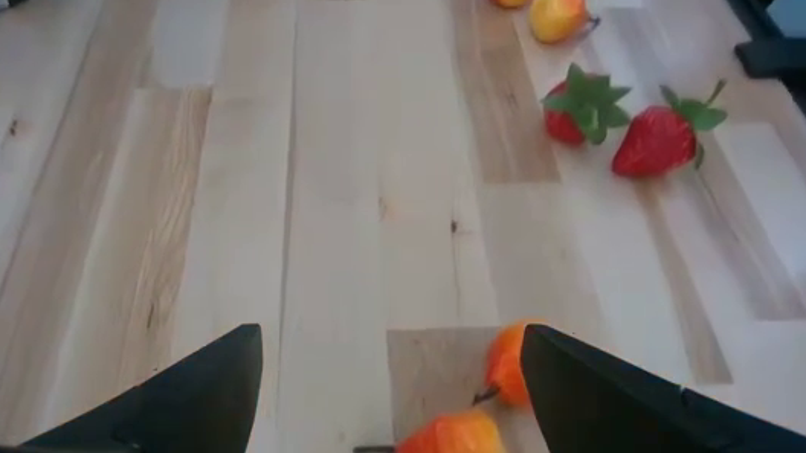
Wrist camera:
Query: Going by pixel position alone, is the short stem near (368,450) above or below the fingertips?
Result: below
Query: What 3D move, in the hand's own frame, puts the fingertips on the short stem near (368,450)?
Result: left by 0.6 centimeters, then down by 7.0 centimeters, then forward by 4.7 centimeters
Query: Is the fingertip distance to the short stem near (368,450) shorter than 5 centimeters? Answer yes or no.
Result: no
